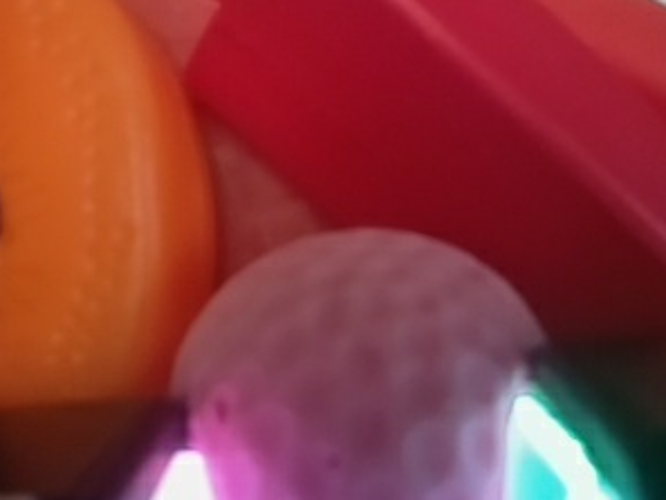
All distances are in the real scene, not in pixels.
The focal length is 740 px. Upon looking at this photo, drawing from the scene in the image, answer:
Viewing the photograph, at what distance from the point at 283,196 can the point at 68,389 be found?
32 mm

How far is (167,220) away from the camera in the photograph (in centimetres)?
6.9

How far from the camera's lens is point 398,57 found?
0.065m

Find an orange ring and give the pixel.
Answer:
(95,155)

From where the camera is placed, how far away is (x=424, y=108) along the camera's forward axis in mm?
67

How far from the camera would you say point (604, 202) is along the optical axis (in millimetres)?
64

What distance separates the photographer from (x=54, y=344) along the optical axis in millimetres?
69

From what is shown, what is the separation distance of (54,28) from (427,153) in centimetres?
3.8

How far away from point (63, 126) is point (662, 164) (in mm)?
56

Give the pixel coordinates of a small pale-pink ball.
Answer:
(353, 469)

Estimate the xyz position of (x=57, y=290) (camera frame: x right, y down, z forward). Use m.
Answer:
(-0.026, 0.004, 0.069)

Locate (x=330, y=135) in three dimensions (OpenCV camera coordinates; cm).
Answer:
(0.0, -1.2, 7.5)

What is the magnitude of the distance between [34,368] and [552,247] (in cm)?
5.0

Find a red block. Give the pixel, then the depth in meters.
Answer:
[440, 86], 0.065 meters

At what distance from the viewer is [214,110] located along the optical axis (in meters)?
0.082

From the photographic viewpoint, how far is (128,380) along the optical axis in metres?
0.068

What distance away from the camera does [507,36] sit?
2.49 inches
